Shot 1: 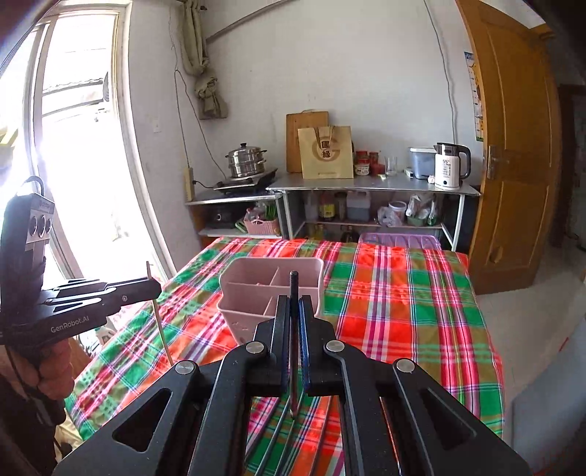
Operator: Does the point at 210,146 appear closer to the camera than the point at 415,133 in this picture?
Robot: no
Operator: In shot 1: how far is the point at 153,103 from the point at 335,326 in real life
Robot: 1583 mm
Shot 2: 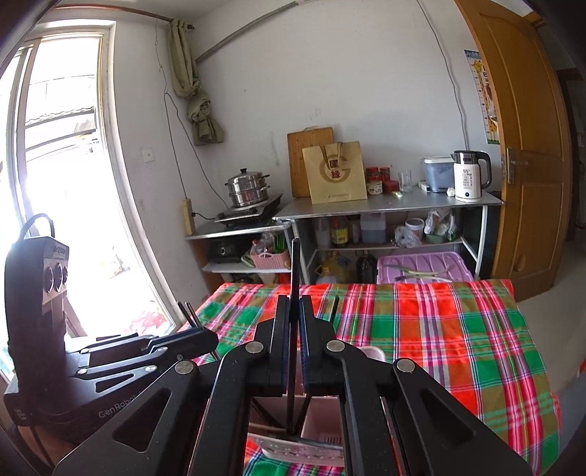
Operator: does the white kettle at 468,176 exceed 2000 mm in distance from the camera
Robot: no
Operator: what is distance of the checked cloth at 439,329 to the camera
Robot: 325 mm
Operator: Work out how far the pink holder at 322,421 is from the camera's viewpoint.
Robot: 185 mm
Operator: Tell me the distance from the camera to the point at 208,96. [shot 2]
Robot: 1380 mm
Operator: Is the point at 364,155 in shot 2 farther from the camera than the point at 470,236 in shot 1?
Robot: yes
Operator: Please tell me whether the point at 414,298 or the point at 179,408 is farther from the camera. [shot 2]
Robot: the point at 414,298
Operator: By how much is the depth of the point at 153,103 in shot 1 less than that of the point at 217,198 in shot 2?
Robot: 606 mm
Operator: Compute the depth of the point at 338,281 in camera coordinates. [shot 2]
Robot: 1454 mm
